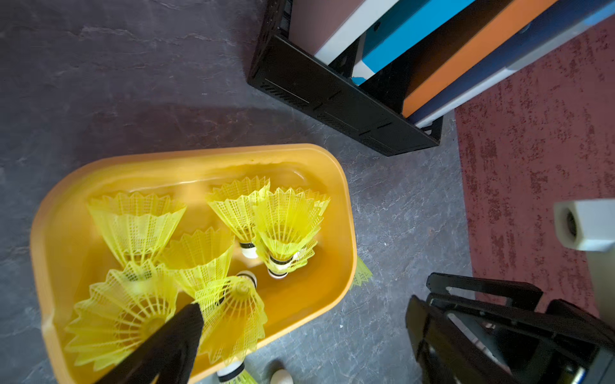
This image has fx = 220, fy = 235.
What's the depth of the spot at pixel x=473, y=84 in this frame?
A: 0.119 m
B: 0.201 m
B
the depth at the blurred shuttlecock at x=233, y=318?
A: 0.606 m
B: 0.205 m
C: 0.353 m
B
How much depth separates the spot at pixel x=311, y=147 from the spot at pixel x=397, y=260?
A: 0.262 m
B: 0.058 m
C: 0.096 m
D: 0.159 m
D
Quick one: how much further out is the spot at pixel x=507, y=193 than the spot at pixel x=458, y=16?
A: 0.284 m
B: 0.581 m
A
